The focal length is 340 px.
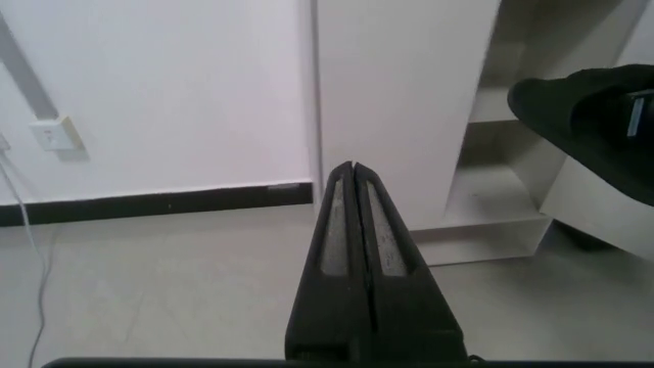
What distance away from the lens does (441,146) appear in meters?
0.622

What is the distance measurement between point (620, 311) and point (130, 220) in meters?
1.301

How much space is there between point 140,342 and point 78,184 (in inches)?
18.93

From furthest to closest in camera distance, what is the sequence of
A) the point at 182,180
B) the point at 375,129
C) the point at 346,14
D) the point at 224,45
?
the point at 182,180, the point at 224,45, the point at 375,129, the point at 346,14

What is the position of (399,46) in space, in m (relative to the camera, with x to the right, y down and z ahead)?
(0.113, -0.214, 0.499)

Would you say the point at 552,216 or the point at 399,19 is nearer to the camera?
the point at 399,19

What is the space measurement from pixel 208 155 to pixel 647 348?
1.122 metres

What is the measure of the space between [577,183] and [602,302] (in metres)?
0.336

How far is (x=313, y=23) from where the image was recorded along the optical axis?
457mm

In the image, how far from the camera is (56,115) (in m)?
0.789

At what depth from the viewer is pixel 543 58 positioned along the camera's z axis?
74.1cm

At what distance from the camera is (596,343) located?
28.31 inches

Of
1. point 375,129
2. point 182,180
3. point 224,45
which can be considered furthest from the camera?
point 182,180

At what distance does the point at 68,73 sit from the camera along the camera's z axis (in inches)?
29.24

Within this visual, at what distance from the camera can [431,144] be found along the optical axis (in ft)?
2.020

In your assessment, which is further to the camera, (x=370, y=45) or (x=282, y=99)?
(x=282, y=99)

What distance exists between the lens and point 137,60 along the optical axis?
0.744 metres

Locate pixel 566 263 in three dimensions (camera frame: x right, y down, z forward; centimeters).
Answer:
(64.4, 19.9, 86.9)

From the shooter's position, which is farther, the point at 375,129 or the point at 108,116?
the point at 108,116

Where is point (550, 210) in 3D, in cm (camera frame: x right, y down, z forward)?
(52.2, 5.0, 75.7)

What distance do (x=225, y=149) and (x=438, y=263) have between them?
2.094 feet

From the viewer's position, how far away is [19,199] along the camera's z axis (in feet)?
2.959

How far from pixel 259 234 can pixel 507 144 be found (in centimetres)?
72.3
